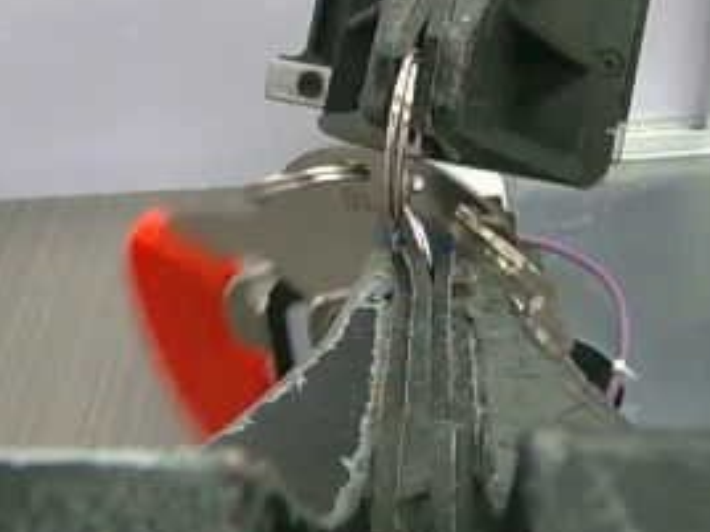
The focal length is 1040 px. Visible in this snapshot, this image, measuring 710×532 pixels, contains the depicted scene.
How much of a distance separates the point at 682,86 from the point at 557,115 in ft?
2.34

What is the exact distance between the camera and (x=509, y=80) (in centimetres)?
19.5

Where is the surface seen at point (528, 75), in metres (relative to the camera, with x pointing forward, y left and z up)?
(0.200, -0.034, 0.037)

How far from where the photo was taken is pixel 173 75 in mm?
859

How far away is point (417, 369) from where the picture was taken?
0.329 feet

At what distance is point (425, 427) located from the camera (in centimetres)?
8.9

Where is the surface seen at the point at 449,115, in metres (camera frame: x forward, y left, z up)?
(0.142, -0.013, 0.021)

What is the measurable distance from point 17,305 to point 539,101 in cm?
64.6

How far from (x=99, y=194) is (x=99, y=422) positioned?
26.5cm

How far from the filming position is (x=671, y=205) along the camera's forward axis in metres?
0.80

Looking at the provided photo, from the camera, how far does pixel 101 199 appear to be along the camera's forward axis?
885 millimetres

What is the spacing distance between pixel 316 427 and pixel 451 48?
0.239 ft

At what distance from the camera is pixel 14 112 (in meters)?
0.88

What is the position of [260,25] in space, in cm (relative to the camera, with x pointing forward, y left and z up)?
(82.8, 7.4, 19.3)

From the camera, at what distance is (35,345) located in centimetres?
74.6

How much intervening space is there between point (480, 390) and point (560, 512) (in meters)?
0.06

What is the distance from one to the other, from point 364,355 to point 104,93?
80.9 cm

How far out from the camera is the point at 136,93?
870 mm
